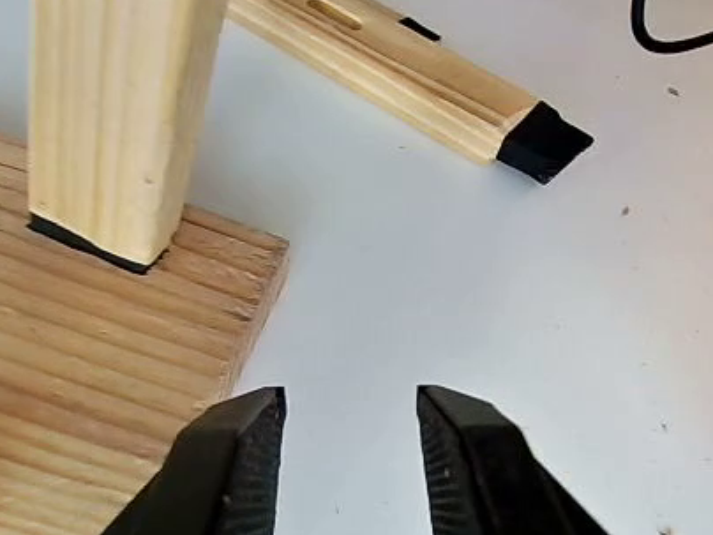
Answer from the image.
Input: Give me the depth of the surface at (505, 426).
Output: Approximately 7.2 centimeters.
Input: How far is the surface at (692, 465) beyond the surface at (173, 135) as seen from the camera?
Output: Approximately 5.9 centimeters.
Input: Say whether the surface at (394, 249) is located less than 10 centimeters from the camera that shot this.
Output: no
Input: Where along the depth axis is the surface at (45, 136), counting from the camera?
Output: Maybe 13.4 centimeters.
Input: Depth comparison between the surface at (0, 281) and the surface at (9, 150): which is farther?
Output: The surface at (9, 150) is the more distant one.
